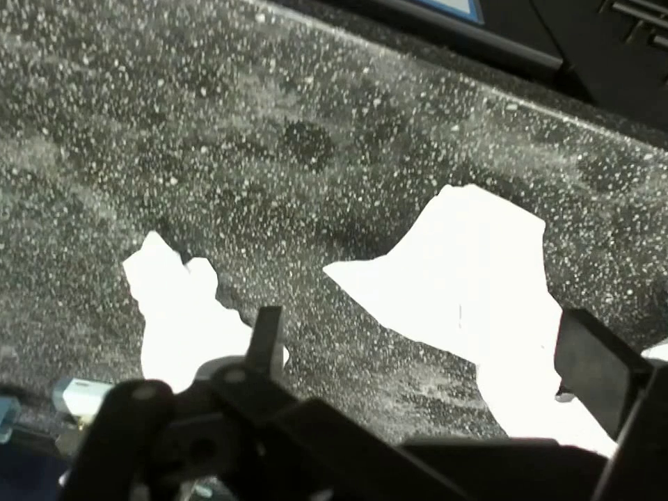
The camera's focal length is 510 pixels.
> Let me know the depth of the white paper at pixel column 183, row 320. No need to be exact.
40cm.
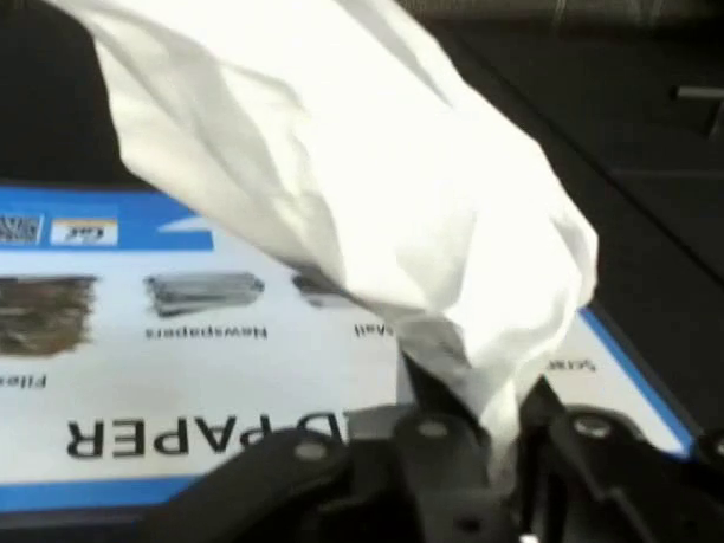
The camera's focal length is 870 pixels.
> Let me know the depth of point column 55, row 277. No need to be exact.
36cm.
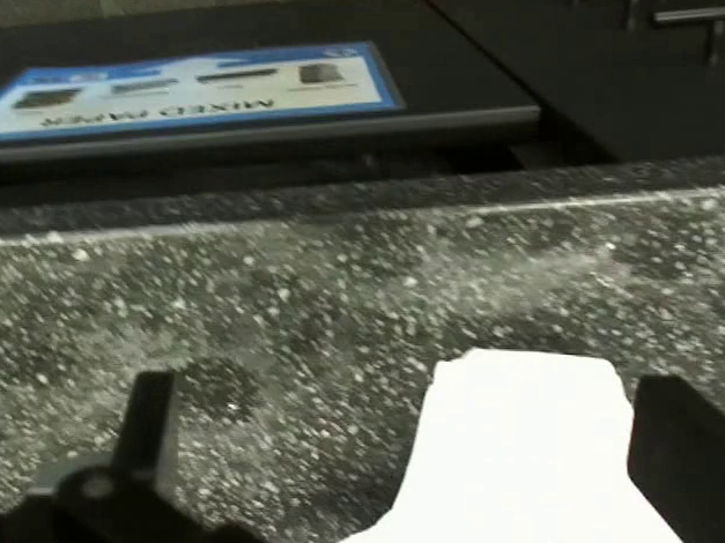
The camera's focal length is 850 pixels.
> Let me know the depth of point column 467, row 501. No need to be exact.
33cm.
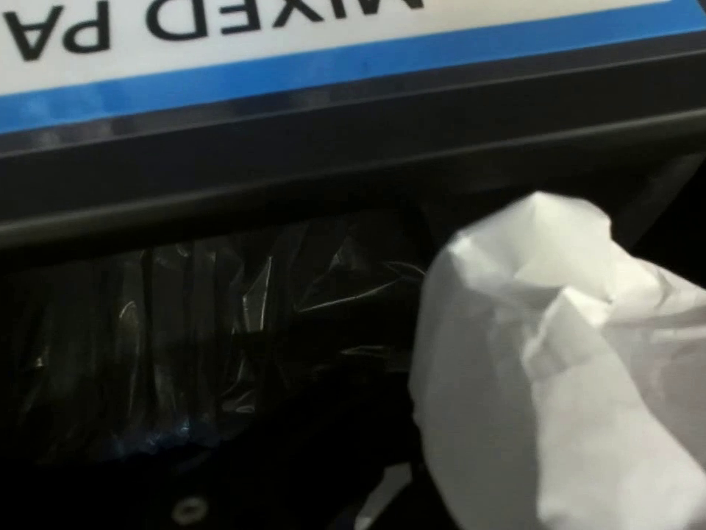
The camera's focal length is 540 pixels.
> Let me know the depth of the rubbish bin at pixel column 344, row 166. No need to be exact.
12cm.
